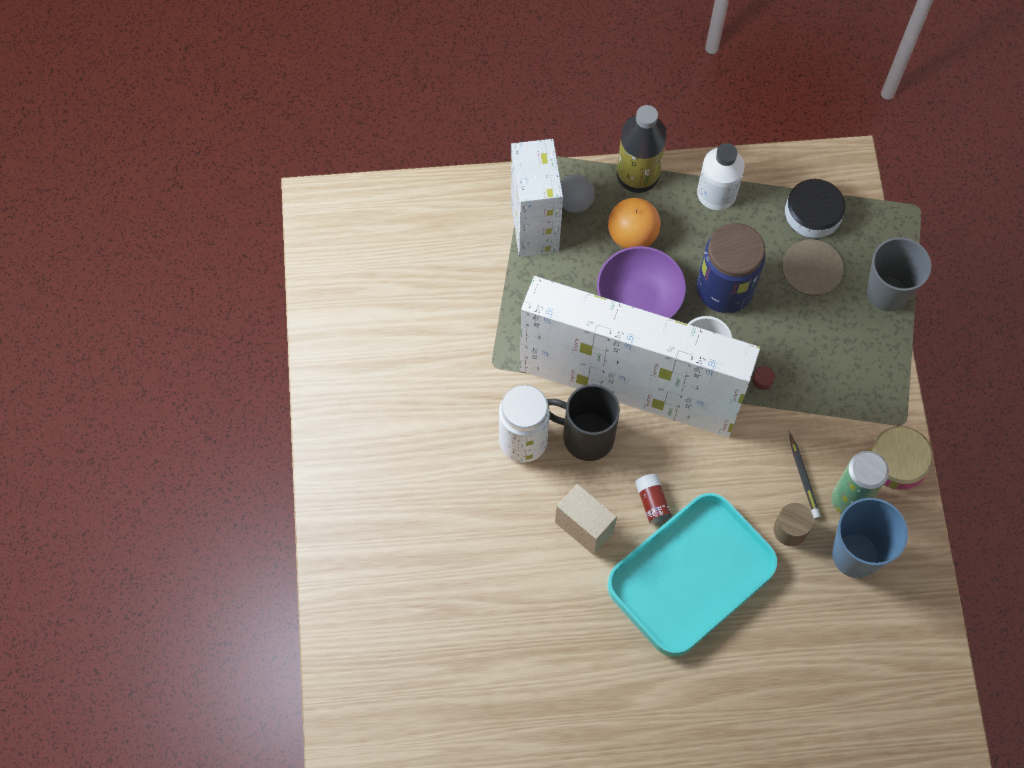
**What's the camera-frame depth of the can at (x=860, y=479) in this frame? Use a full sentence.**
From the viewpoint of this photo, the can at (x=860, y=479) is 7.3 feet away.

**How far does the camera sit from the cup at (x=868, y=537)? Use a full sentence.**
The z-distance from the camera to the cup at (x=868, y=537) is 7.6 feet.

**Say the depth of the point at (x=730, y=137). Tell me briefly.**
The point at (x=730, y=137) sits 11.5 feet from the camera.

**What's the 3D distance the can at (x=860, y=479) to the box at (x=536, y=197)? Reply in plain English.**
Straight-line distance, the can at (x=860, y=479) to the box at (x=536, y=197): 1.9 feet.

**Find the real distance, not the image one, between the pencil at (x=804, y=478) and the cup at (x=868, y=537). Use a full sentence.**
The actual distance between the pencil at (x=804, y=478) and the cup at (x=868, y=537) is close to 0.4 feet.

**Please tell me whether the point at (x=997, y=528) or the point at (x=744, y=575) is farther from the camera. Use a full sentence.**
Given the point at (x=997, y=528) and the point at (x=744, y=575), the farther one from the lens is the point at (x=997, y=528).

